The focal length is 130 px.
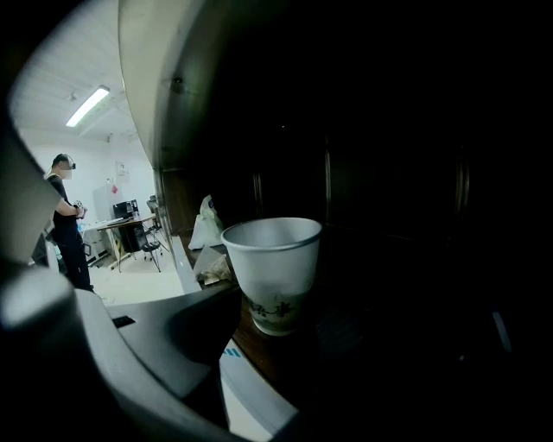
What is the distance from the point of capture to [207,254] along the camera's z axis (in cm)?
17.1

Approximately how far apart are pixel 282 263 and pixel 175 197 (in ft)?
1.597

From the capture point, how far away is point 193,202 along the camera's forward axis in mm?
425

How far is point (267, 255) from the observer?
0.061m

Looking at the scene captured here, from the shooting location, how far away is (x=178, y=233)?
1.257 feet

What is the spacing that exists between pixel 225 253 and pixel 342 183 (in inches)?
12.87

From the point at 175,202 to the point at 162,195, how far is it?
50 mm

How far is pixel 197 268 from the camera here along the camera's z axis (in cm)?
16.4

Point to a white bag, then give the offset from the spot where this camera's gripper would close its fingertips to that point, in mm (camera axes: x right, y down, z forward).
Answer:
(205,227), offset (-148, -38, 155)

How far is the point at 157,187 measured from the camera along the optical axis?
33.5 cm

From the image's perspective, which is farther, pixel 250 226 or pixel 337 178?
pixel 337 178

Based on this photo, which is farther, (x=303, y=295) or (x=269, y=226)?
(x=269, y=226)

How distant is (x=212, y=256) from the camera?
0.562ft

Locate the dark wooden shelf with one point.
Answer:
[262,343]

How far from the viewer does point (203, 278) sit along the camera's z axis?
168 millimetres

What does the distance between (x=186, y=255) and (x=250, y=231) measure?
0.740ft

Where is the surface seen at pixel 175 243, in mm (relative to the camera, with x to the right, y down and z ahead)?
(-279, 65, 305)

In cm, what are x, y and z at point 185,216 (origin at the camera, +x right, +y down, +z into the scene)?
(-32.7, -1.5, 41.1)
